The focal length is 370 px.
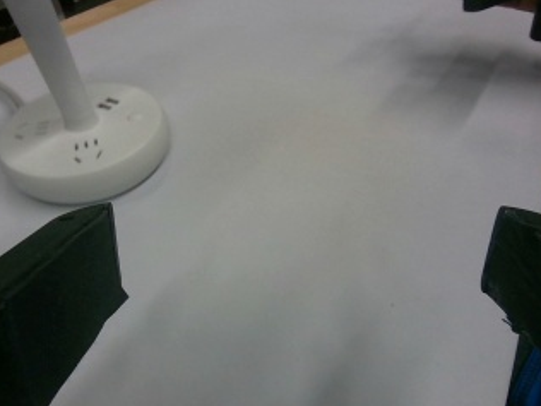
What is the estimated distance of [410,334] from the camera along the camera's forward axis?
19.4cm

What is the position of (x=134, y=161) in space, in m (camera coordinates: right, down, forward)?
(-0.092, -0.028, 0.250)

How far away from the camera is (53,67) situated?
0.741 feet

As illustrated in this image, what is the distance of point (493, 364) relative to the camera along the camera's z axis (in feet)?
0.60

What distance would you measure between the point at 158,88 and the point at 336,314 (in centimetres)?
27.2

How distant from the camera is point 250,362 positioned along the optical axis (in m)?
0.18

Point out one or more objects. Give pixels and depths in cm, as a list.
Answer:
- thin stiff stem (62, 71): 23.0 cm

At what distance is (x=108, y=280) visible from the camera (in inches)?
3.26

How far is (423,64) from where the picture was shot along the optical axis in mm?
393

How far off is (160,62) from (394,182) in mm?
275

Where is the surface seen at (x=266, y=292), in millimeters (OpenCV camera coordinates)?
(-3, 50, 210)

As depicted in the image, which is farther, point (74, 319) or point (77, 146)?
point (77, 146)

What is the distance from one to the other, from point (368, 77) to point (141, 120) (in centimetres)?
22.8

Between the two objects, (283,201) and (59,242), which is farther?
(283,201)

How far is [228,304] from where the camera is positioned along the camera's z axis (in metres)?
0.20

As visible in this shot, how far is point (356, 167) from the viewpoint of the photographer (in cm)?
28.2

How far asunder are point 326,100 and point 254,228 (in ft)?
0.54

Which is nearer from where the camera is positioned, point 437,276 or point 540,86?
point 437,276
